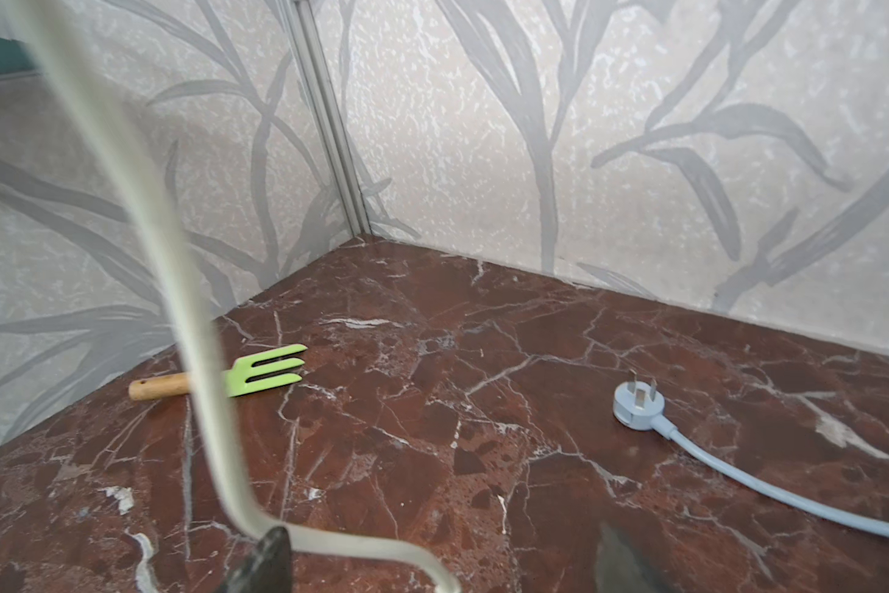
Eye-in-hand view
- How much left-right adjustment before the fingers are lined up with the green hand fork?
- left by 9.0 in
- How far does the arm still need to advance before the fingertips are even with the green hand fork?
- 12.9 in
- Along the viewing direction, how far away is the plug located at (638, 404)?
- 12.7 in
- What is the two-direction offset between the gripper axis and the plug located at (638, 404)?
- right by 6.1 in, down by 4.7 in
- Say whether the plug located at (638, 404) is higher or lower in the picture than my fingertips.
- higher
